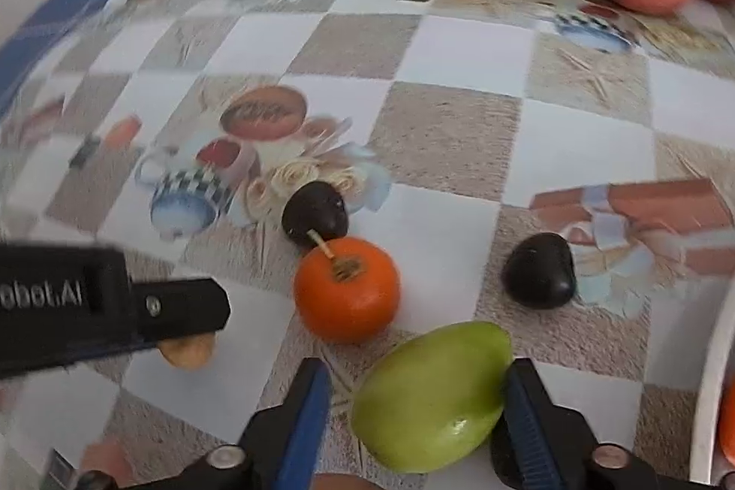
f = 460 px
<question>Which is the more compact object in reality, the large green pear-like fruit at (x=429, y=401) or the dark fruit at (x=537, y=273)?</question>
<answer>The dark fruit</answer>
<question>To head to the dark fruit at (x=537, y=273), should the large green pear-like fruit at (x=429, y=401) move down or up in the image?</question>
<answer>Up</answer>
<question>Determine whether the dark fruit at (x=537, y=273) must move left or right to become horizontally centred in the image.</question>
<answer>Left</answer>
